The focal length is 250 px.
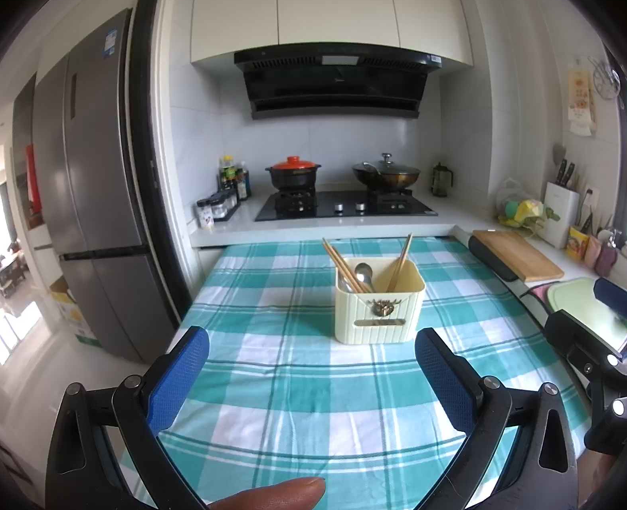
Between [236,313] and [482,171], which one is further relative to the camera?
[482,171]

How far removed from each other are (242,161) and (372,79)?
825 millimetres

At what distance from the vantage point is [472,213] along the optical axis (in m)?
0.960

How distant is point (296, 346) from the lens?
18.06 inches

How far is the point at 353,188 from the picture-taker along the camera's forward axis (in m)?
1.351

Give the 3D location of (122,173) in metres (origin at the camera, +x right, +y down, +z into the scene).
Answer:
(-0.699, -0.305, 0.669)

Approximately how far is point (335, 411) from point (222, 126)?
1.393 meters

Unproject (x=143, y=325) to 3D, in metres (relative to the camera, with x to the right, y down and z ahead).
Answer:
(-0.860, 0.354, 0.991)

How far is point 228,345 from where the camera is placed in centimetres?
45.8

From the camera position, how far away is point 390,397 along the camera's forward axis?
340 mm

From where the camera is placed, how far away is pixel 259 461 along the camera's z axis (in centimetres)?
24.8

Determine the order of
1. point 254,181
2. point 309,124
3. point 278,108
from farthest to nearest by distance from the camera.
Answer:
point 254,181 → point 309,124 → point 278,108

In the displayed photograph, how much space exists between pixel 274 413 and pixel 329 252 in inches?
12.29

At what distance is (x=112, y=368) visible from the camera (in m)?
1.113

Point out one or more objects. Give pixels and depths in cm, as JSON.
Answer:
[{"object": "cream holder", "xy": [379, 309], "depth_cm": 40.7}, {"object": "chopsticks", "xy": [344, 265], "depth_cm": 48.7}, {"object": "spoon", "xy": [364, 271], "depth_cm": 48.9}]

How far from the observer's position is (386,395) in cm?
34.3

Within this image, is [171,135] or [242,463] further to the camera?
[171,135]

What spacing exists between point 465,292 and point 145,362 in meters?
1.636
